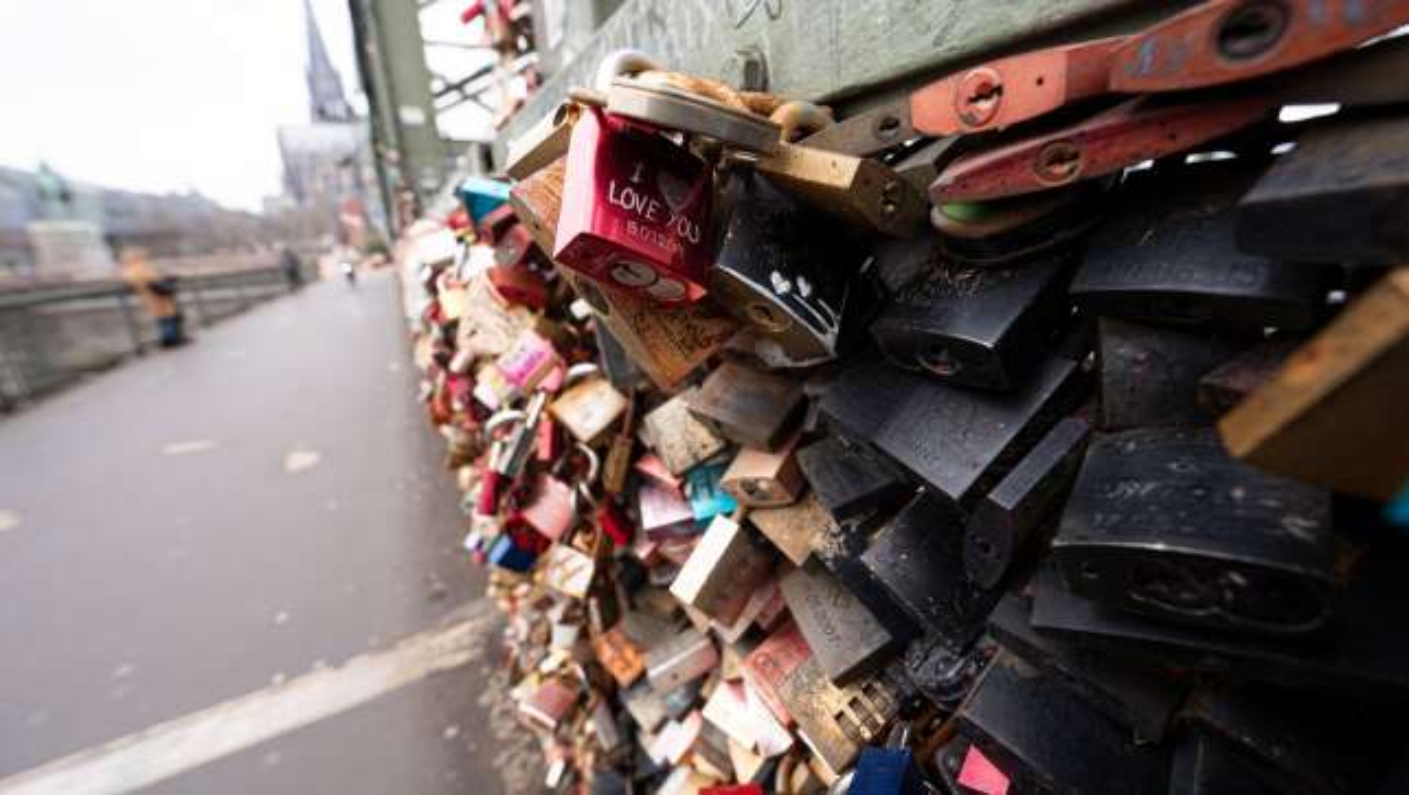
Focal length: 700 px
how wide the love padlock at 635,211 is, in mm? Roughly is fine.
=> 39 mm.
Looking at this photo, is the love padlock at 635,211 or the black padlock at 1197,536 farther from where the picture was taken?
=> The love padlock.
